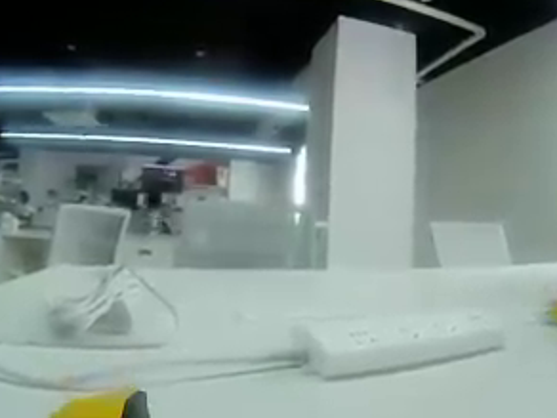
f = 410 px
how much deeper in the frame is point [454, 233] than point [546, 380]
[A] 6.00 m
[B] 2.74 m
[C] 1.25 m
C
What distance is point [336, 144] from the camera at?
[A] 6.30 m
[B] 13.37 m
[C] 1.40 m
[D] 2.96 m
D
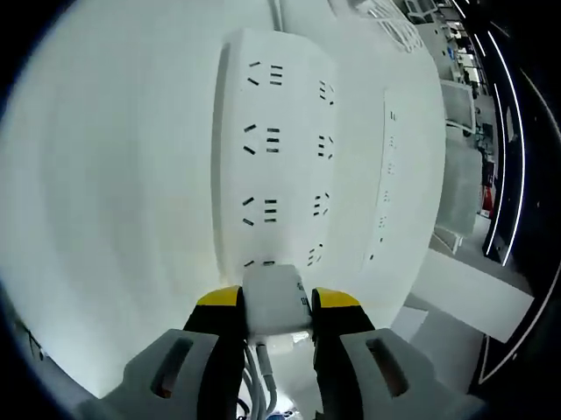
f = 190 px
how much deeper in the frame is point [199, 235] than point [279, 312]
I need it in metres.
0.05 m.
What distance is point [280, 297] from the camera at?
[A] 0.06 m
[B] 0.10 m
B
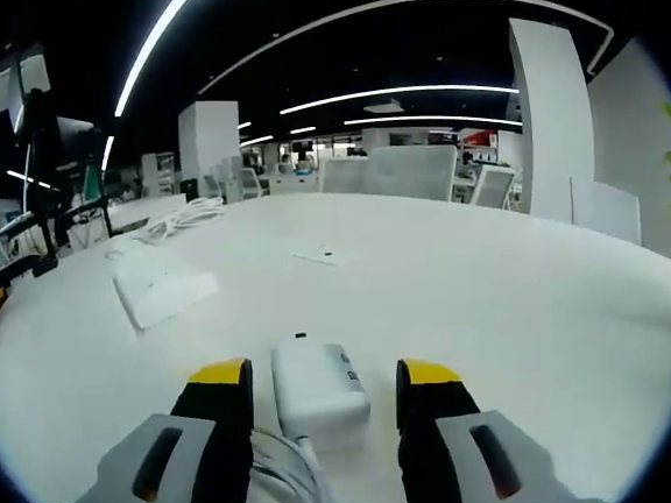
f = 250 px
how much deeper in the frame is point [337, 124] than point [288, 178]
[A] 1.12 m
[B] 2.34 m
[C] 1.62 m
C
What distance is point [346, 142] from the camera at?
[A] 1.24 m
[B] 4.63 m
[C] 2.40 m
B
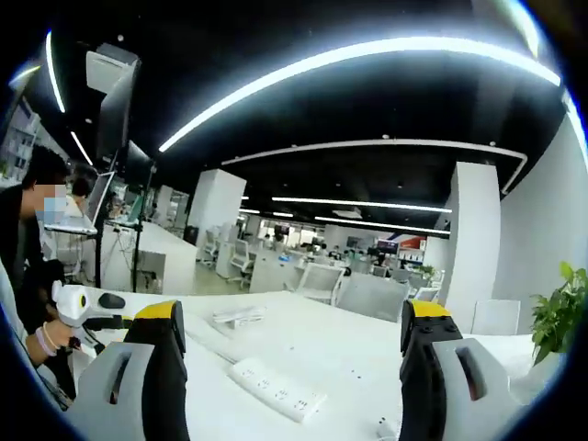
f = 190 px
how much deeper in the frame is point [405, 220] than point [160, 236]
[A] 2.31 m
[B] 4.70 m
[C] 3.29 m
A
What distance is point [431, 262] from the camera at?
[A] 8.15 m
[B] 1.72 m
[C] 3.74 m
C
